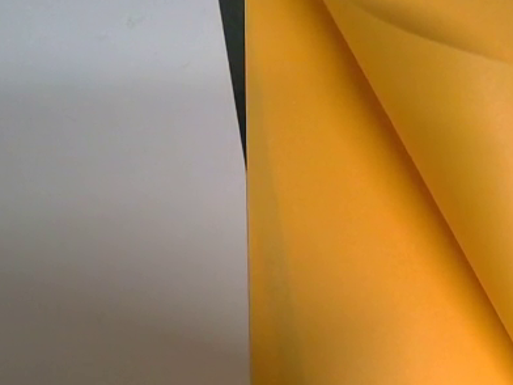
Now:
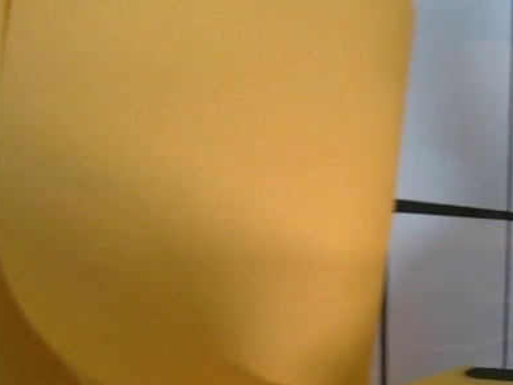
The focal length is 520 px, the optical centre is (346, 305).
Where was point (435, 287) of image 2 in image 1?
out of view
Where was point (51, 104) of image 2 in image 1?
out of view
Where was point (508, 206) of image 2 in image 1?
out of view
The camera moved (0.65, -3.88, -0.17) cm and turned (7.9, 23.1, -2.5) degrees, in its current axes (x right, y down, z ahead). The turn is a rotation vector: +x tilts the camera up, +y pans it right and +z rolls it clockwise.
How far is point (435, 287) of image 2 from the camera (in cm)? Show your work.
In image 1: out of view, so can't triangulate
Depth by eye ~ 17.2 cm
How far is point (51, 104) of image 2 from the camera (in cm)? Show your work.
In image 1: out of view, so can't triangulate
Depth by eye ~ 7.4 cm
